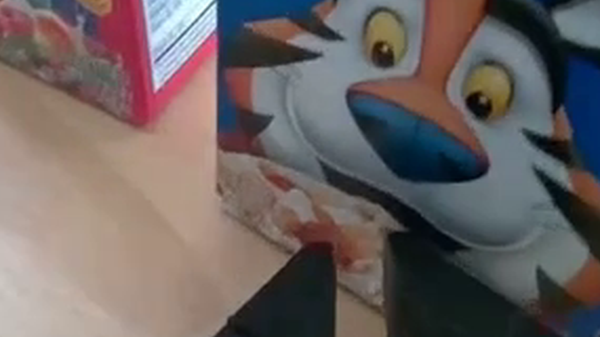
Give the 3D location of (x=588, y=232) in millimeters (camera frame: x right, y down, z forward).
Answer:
(36, 8, 85)

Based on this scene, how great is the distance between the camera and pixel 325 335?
0.241 ft

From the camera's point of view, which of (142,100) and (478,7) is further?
(142,100)

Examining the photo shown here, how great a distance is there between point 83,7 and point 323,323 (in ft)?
0.282

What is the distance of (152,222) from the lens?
0.457ft

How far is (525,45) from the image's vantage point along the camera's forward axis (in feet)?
0.237

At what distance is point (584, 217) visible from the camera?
0.274 ft

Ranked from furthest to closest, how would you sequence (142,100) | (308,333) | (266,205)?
(142,100), (266,205), (308,333)

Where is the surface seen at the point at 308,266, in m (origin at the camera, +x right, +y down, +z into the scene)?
(0.001, 0.013, 0.089)

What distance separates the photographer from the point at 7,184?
5.58 inches

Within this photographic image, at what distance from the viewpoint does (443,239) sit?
101 mm

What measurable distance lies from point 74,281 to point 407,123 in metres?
0.075

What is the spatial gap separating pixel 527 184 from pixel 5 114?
0.117 m

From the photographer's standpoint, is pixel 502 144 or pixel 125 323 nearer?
pixel 502 144

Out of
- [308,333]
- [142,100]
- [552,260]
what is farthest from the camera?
[142,100]

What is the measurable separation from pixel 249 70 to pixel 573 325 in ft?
0.193

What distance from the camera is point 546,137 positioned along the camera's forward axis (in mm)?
79

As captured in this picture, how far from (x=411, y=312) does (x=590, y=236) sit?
2.4 centimetres

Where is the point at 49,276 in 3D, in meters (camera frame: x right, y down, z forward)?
(-0.047, 0.020, 0.130)

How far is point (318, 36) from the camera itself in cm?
8.8

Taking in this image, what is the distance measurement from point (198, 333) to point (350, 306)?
0.029 m

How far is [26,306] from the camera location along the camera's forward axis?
0.126 m

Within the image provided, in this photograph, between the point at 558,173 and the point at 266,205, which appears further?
the point at 266,205
